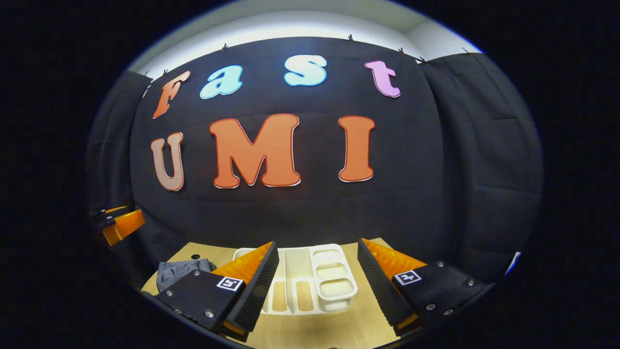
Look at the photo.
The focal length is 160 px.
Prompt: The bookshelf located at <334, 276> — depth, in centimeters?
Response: 35.6 cm

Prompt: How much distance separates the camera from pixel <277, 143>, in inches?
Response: 21.8 in

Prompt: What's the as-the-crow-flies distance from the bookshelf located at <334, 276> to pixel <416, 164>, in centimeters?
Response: 66.2 cm

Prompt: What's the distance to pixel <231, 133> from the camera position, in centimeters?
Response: 52.7 cm

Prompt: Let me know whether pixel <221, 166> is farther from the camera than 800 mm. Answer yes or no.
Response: no

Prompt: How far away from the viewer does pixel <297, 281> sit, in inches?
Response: 18.5 in

